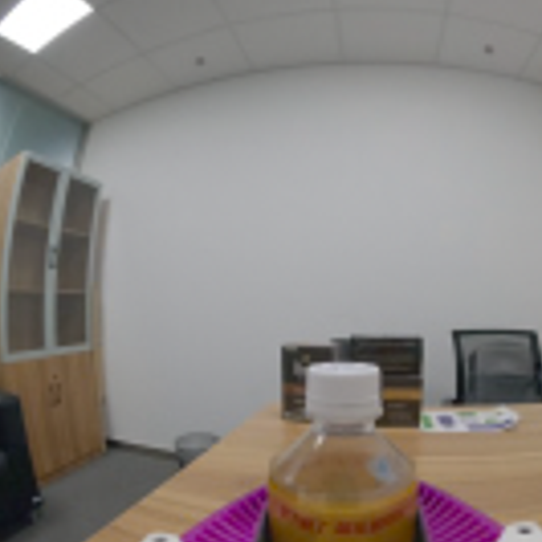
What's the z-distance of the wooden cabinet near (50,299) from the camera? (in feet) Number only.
6.0
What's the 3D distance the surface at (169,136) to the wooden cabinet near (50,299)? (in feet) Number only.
4.2
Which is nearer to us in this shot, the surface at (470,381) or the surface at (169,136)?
surface at (470,381)
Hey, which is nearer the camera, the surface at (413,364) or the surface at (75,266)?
surface at (413,364)
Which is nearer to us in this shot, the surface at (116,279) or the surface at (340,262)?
surface at (340,262)
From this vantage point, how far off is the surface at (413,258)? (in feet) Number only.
5.7
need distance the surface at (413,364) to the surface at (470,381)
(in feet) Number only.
2.7
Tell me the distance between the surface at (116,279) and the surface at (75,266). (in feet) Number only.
1.0
